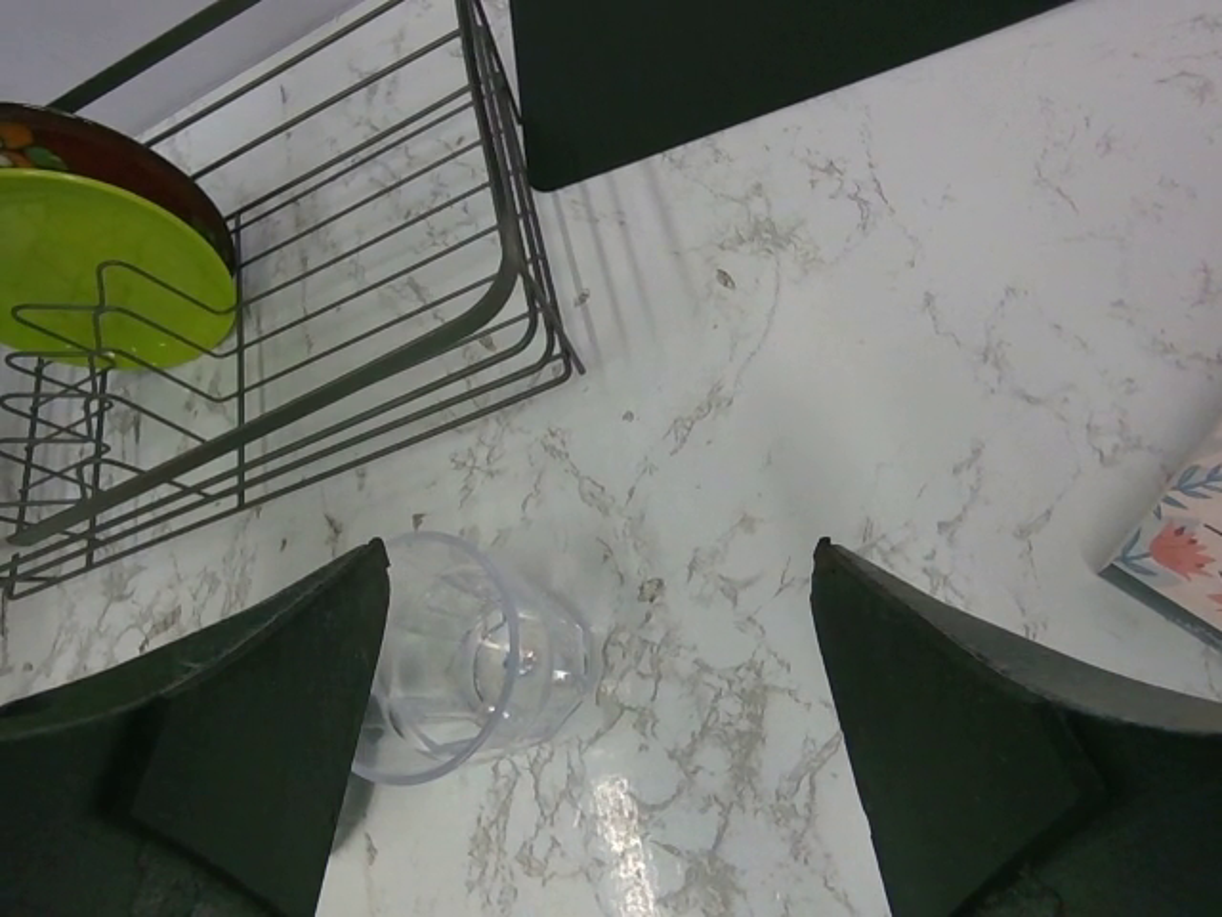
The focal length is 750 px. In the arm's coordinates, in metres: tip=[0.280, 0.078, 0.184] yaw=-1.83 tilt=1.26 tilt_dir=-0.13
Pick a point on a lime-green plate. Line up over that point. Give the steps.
Lime-green plate: pixel (79, 237)
Where the gripper would land: (757, 654)
Offset right in the picture ≈ -0.310 m
Offset up in the picture ≈ 0.210 m
Picture right, in the arm's axes = (cos(yaw), sin(yaw)) = (cos(-1.83), sin(-1.83)) = (-0.256, -0.967)
Picture up, in the arm's axes = (-sin(yaw), cos(yaw)) = (0.967, -0.256)
Move = offset right × picture right + offset up × picture up = -0.310 × (-0.256, -0.967) + 0.210 × (0.967, -0.256) = (0.282, 0.246) m
Goal = tip + move = (0.280, 0.078) + (0.282, 0.246) = (0.562, 0.324) m
Length of the move = √(0.282² + 0.246²) = 0.374 m
Lined up to begin with (within 0.02 m)? 0.374 ≥ 0.02, so no
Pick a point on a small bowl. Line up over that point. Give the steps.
Small bowl: pixel (41, 138)
Where the gripper would land: (757, 654)
Offset right in the picture ≈ -0.301 m
Offset up in the picture ≈ 0.241 m
Picture right, in the arm's axes = (cos(yaw), sin(yaw)) = (cos(-1.83), sin(-1.83)) = (-0.256, -0.967)
Picture up, in the arm's axes = (-sin(yaw), cos(yaw)) = (0.967, -0.256)
Move = offset right × picture right + offset up × picture up = -0.301 × (-0.256, -0.967) + 0.241 × (0.967, -0.256) = (0.310, 0.229) m
Goal = tip + move = (0.280, 0.078) + (0.310, 0.229) = (0.590, 0.307) m
Length of the move = √(0.310² + 0.229²) = 0.385 m
Lined up to begin with (within 0.02 m)? 0.385 ≥ 0.02, so no
